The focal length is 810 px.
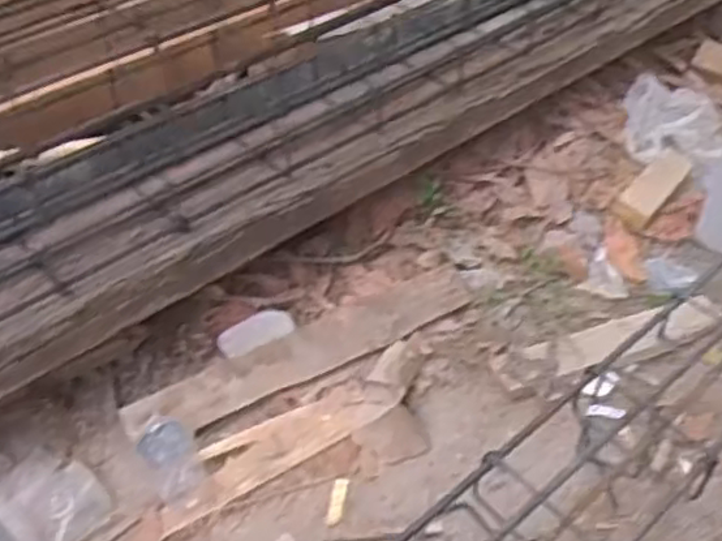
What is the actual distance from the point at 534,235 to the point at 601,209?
0.13 meters

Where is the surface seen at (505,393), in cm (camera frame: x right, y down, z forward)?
(17.9, 15.2, 100.5)

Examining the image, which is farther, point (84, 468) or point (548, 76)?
point (548, 76)

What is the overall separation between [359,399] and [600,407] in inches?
11.33

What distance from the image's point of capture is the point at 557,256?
1125 mm

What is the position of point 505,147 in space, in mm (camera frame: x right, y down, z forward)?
(223, -190, 1251)

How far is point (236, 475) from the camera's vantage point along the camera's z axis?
91.8 centimetres

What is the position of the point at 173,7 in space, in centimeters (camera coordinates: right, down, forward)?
(-22.1, -31.1, 94.9)

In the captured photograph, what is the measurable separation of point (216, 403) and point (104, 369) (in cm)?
15.9

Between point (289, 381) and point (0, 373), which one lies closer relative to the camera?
point (0, 373)

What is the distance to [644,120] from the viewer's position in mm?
1296

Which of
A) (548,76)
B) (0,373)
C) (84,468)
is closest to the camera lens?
(0,373)

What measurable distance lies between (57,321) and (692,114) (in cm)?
102.9

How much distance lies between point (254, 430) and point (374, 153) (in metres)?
0.38

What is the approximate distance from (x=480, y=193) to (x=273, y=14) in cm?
40.2

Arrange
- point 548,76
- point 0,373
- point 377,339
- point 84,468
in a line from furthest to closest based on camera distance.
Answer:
1. point 548,76
2. point 377,339
3. point 84,468
4. point 0,373

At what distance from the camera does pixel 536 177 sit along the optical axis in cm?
122.7

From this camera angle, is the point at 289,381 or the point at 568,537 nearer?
the point at 568,537

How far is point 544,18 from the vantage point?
3.929ft

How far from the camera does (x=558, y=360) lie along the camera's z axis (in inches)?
39.58

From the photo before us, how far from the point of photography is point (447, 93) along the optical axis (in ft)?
3.60

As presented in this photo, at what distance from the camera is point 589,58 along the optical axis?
1.26 meters

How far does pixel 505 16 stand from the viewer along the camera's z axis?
116.5cm
